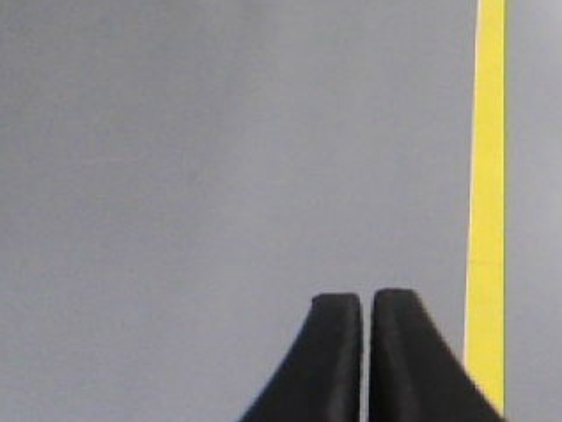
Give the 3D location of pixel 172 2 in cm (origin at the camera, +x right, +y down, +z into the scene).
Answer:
(-21.7, -42.1, 176.7)

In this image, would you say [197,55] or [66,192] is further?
[197,55]

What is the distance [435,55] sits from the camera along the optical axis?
1.628 m

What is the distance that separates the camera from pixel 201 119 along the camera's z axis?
1.539 metres

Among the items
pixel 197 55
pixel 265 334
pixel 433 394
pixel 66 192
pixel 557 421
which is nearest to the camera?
pixel 433 394

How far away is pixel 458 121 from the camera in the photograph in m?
1.511

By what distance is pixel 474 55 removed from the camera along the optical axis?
162.5 cm

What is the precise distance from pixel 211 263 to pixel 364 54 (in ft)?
1.791

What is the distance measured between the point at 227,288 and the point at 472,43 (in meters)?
0.709

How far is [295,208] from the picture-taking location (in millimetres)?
1400

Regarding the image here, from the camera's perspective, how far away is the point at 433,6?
1.730m

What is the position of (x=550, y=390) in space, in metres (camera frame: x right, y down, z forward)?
(0.362, 0.242, 1.175)

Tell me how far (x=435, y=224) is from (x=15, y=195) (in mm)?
666

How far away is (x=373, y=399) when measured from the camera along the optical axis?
4.75 inches

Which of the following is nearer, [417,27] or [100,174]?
[100,174]

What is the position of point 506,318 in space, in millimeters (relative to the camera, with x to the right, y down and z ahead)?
(323, 154, 1250)

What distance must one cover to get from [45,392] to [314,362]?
1166 mm

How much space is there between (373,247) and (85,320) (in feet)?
1.400

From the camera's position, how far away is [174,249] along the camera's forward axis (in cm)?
135.9

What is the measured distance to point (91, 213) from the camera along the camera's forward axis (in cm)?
141.1

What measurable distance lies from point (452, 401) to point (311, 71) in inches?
60.41

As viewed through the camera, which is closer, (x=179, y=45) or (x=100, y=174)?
(x=100, y=174)

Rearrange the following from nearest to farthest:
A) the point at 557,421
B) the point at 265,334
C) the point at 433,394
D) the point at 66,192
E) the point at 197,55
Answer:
the point at 433,394, the point at 557,421, the point at 265,334, the point at 66,192, the point at 197,55
